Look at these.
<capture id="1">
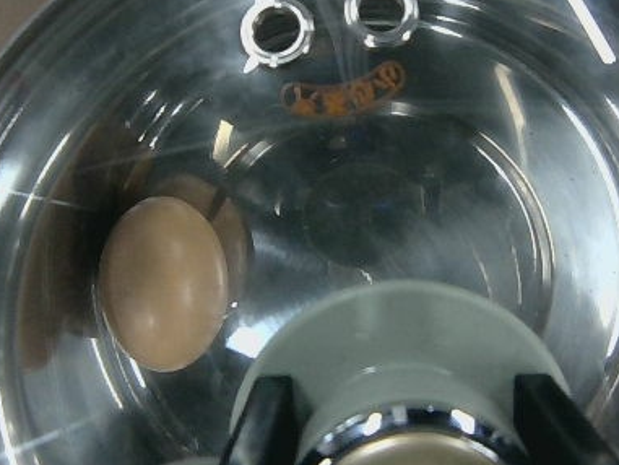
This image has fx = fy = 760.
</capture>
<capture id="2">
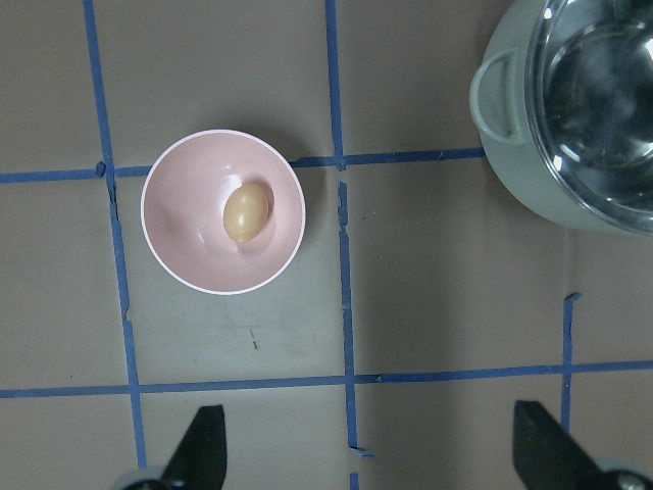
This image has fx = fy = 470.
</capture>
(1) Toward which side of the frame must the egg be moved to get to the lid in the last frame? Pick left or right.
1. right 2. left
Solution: 1
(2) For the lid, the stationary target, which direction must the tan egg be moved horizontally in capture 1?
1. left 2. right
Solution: 2
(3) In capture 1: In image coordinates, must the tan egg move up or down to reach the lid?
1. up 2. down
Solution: 1
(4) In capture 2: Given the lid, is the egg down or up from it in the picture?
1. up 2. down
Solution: 2
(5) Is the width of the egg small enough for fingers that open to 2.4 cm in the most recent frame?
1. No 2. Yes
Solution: 1
